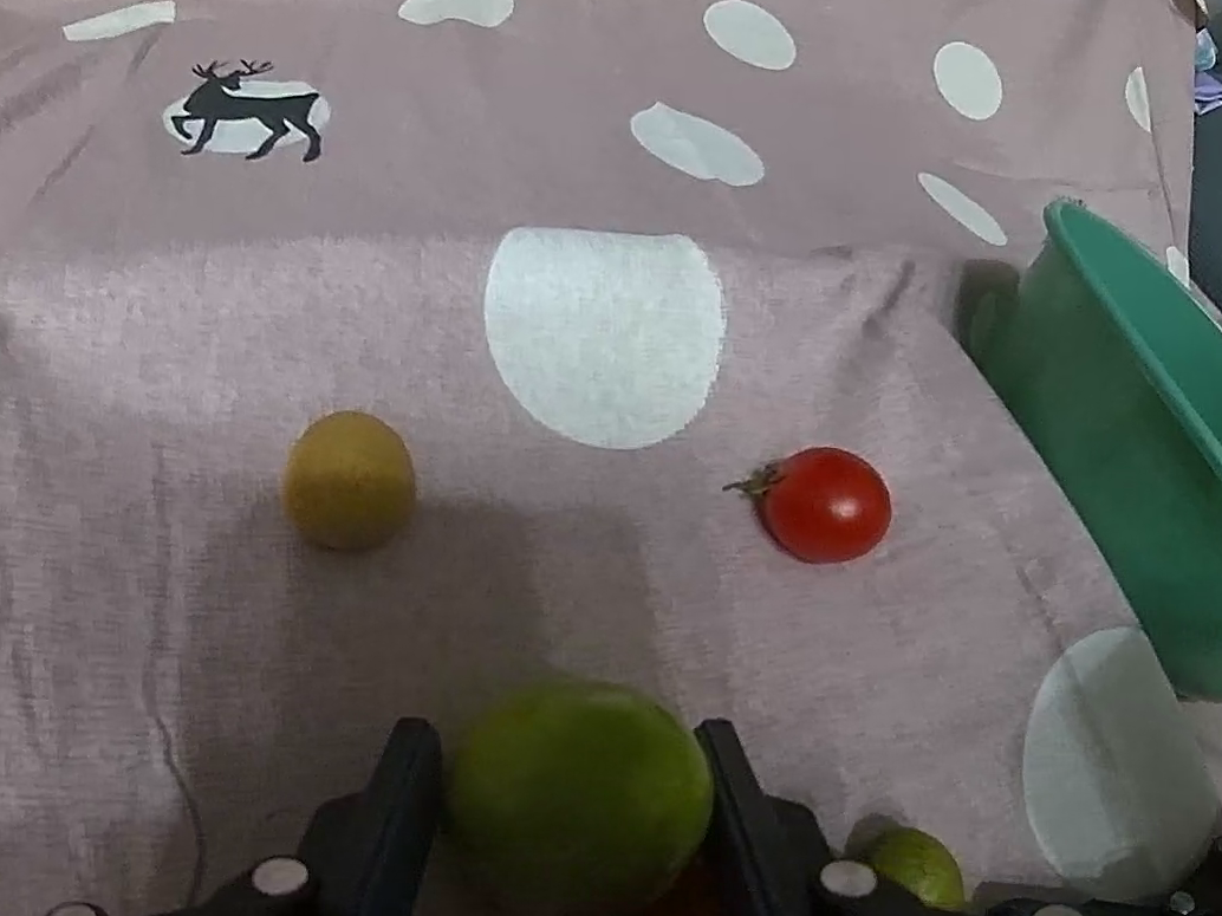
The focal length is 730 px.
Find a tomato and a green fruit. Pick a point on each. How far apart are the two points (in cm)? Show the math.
Tomato: at (823, 504), depth ≈ 16.3 cm
Green fruit: at (580, 797), depth ≈ 8.7 cm
Offset across the image ≈ 7.1 cm
Depth offset = 16.3 - 8.7 = 7.6 cm
Total distance = √(offset across the image² + depth offset²) = √(7.1² + 7.6²) = 10.4 cm
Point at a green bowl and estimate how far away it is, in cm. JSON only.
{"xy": [1191, 476], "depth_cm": 13.4}
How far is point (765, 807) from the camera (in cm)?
9.2
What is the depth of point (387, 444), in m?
0.138
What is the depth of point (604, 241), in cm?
17.6
